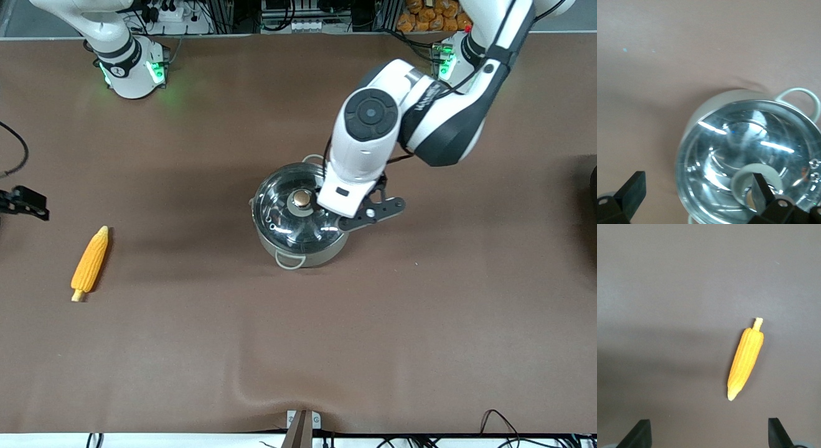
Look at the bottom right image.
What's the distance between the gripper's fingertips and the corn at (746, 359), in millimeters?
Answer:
298 mm
